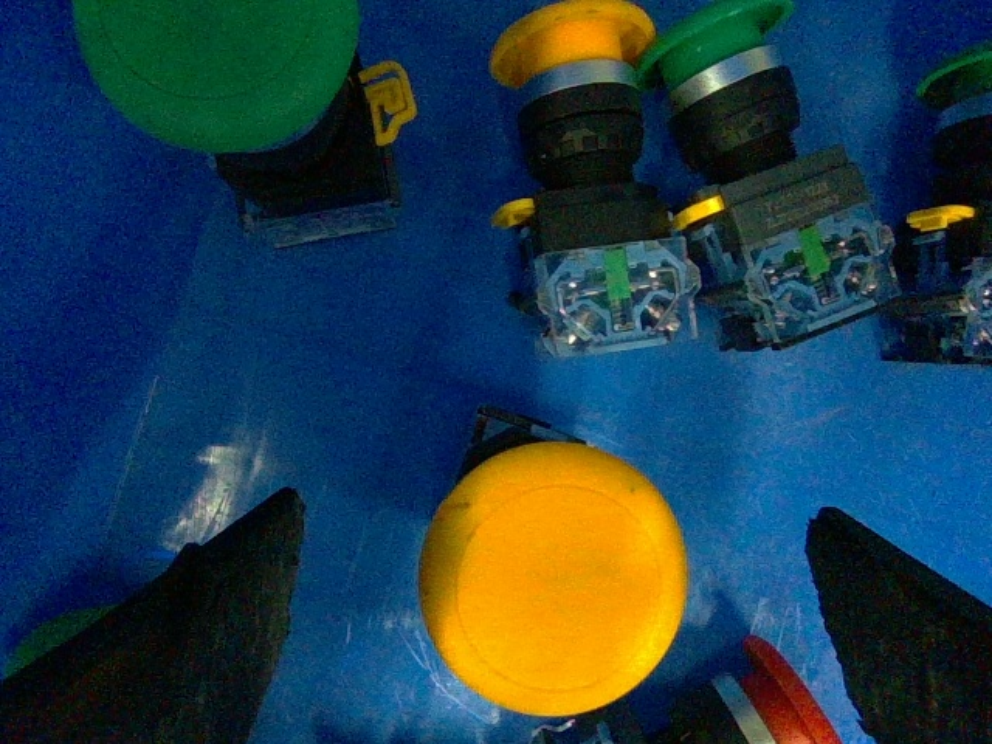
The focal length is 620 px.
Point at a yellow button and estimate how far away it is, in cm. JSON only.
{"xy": [554, 578], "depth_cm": 8.2}
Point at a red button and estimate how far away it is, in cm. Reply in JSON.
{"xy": [758, 699], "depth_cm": 13.9}
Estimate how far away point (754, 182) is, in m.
0.14
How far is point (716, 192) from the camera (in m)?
0.14
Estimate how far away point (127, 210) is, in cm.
15.4
